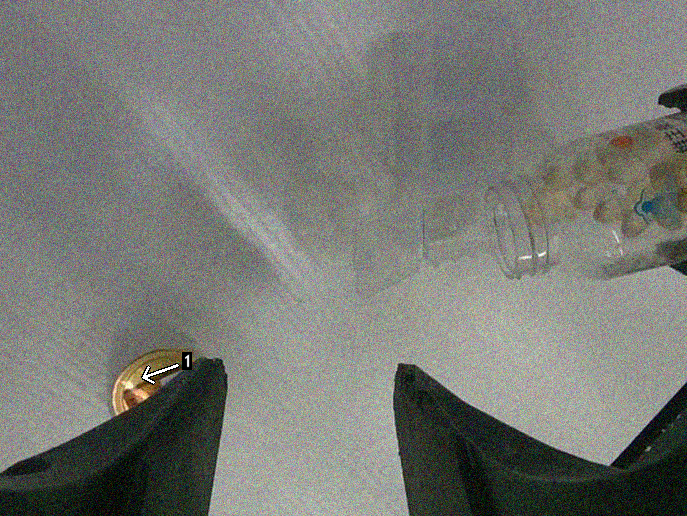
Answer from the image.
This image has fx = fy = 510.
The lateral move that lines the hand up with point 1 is 6cm left.
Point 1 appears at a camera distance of 18cm.
